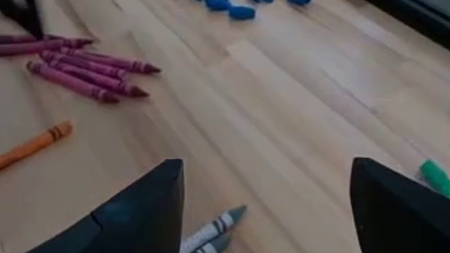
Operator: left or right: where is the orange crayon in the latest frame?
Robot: Left
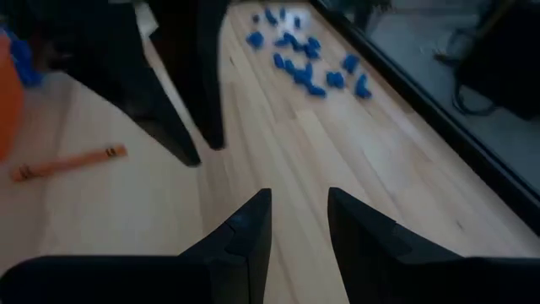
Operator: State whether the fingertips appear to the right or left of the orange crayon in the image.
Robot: Right
